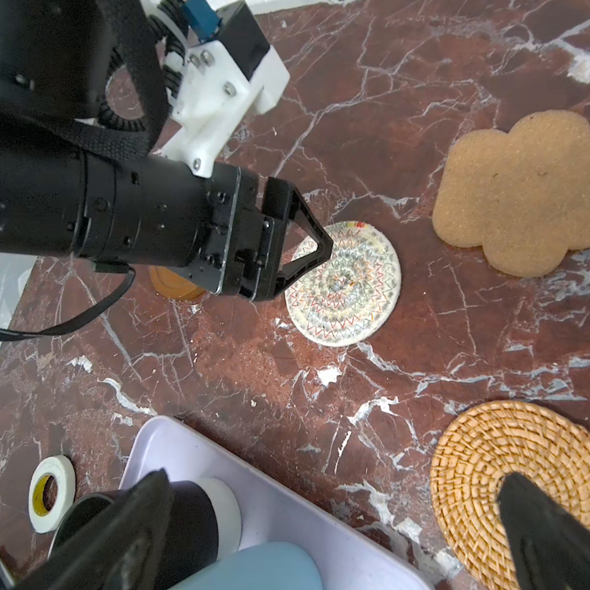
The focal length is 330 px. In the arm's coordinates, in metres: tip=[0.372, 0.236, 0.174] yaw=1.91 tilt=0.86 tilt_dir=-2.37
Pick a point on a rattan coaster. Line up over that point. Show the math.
Rattan coaster: pixel (550, 448)
Where the gripper would land: (426, 437)
Error right in the image ≈ 0.073 m
Error up in the image ≈ -0.003 m
Image right, in the arm's axes = (cos(yaw), sin(yaw)) = (cos(1.91), sin(1.91)) = (-0.333, 0.943)
Image up, in the arm's axes = (-sin(yaw), cos(yaw)) = (-0.943, -0.333)
Move = error right × image right + error up × image up = 0.073 × (-0.333, 0.943) + (-0.003) × (-0.943, -0.333) = (-0.021, 0.070) m
Goal = tip + move = (0.372, 0.236) + (-0.021, 0.070) = (0.351, 0.306) m
Distance to move = √((-0.021)² + 0.070²) = 0.073 m
Lined up to begin with (within 0.02 m)? 0.073 ≥ 0.02, so no
